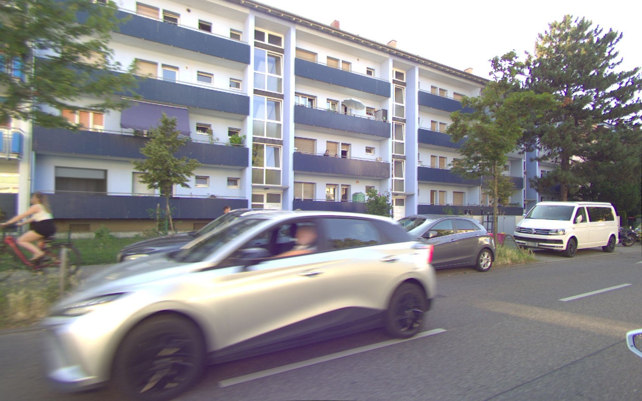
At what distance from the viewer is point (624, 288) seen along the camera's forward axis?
658cm

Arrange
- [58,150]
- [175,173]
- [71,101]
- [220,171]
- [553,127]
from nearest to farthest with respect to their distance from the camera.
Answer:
[71,101] < [175,173] < [58,150] < [220,171] < [553,127]

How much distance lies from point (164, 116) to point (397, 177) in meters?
17.4

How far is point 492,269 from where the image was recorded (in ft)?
29.9

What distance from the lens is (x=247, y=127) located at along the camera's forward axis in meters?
18.3

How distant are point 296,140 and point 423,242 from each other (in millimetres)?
17722

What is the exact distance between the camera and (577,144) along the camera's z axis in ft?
68.0

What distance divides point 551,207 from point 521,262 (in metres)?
6.34

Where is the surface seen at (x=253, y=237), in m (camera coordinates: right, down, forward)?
(-0.97, 0.46, 4.59)

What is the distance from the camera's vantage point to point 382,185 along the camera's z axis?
2364 centimetres

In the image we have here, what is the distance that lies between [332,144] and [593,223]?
1459 centimetres

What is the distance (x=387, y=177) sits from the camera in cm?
2328

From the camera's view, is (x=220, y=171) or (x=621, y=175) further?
(x=621, y=175)

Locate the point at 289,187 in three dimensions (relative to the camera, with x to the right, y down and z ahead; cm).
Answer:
(-203, -85, 1946)

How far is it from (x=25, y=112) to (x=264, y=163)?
1460 cm

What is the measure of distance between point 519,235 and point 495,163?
3.66 metres

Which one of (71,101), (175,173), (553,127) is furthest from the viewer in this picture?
(553,127)

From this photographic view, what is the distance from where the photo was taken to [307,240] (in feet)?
11.6

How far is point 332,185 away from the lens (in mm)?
22454

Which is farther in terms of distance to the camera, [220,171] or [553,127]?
[553,127]

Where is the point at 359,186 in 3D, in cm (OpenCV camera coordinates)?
(255, -110, 2327)

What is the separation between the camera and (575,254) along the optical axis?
12.4 m

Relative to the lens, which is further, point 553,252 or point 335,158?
point 335,158
